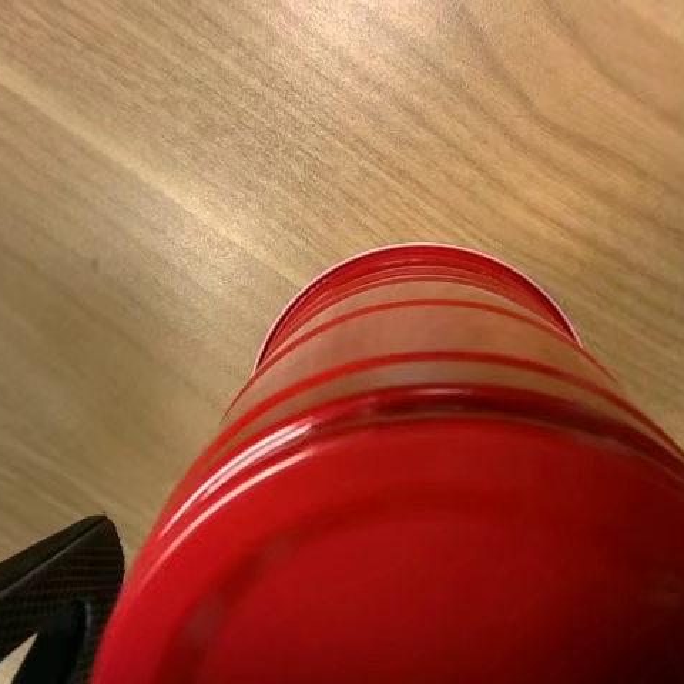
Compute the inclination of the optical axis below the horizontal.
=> 80 deg
